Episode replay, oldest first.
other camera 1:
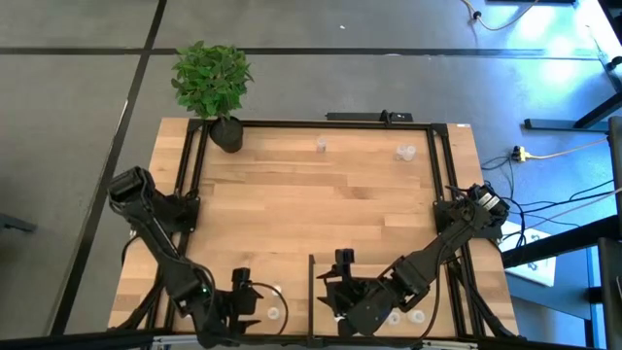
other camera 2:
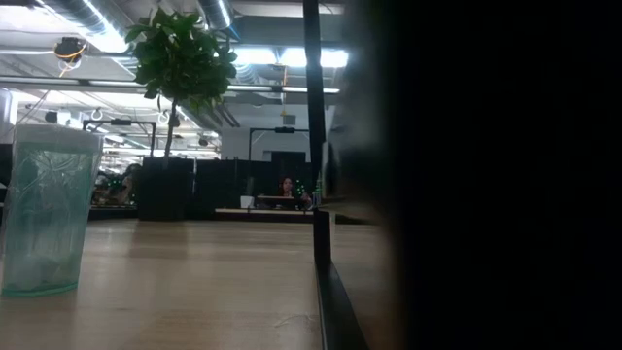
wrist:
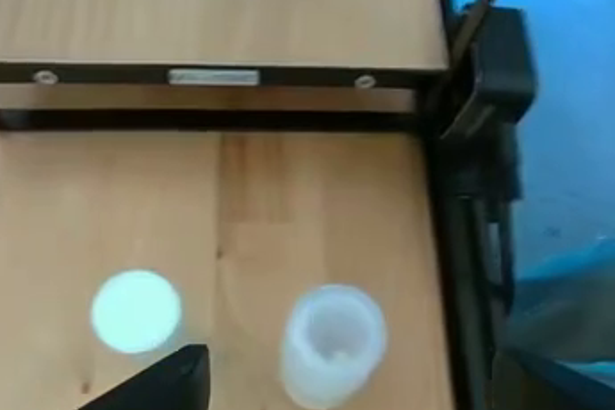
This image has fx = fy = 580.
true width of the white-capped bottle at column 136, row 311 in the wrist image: 1.1 inches
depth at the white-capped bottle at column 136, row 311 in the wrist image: 6.9 inches
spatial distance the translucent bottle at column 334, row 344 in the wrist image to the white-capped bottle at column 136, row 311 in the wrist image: 2.4 inches
